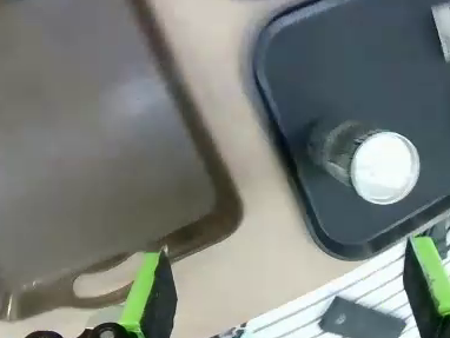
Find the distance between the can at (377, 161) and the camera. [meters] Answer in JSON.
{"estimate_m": 0.293}

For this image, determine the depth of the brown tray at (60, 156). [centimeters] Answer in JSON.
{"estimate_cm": 34.4}

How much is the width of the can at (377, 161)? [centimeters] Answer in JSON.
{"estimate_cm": 4.5}

